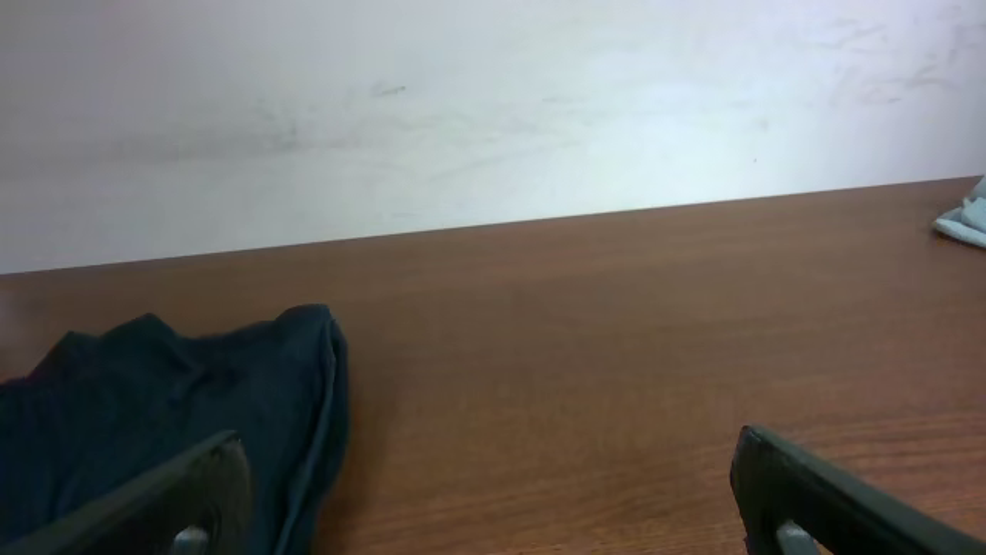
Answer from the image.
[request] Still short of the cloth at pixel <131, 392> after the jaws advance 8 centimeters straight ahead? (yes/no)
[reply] yes
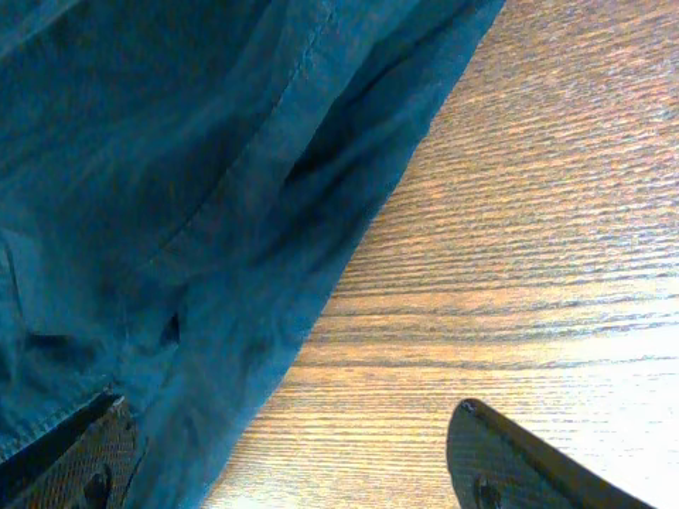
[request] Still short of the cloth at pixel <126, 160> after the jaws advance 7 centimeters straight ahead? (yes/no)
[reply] yes
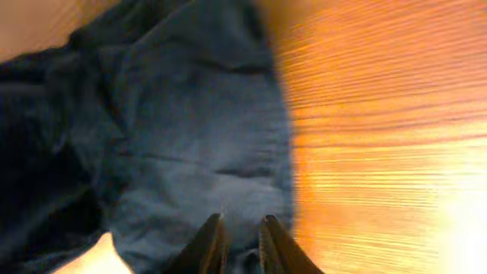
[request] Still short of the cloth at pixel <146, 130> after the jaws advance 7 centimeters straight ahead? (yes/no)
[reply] yes
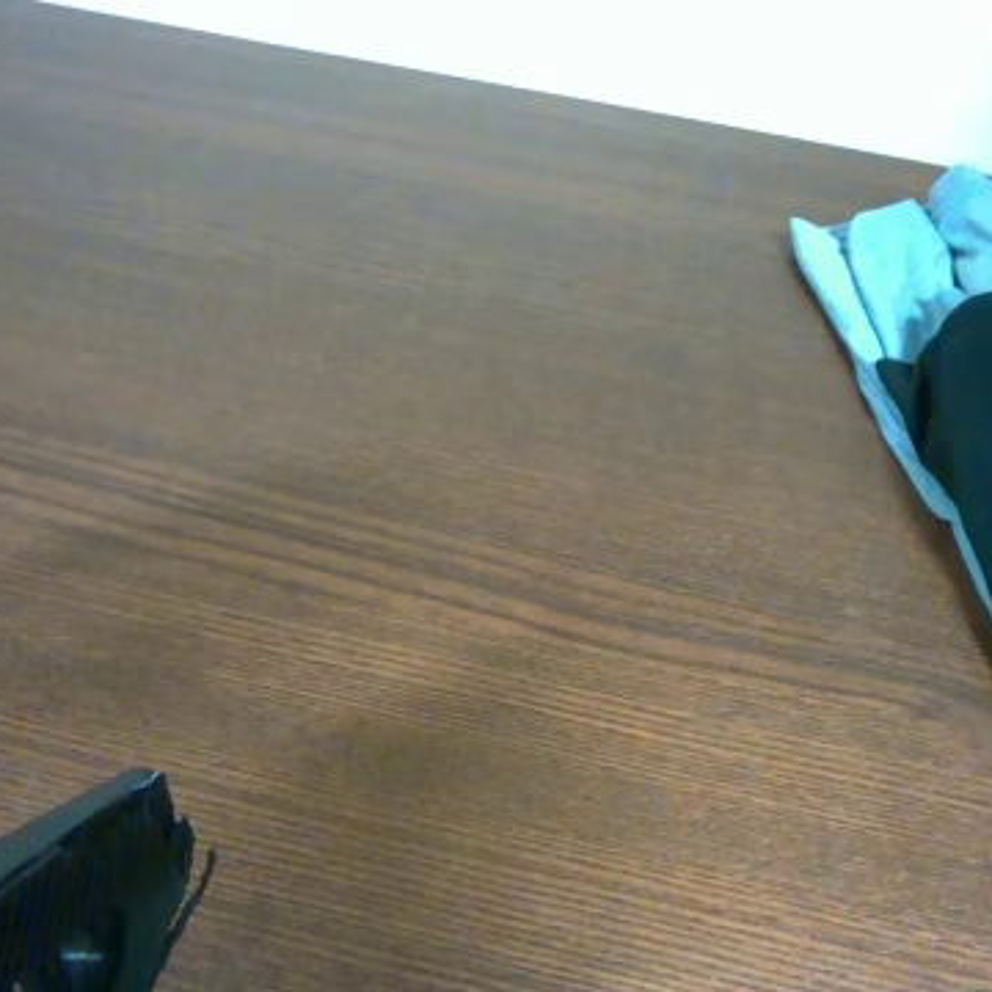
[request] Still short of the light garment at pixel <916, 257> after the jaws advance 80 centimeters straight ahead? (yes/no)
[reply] no
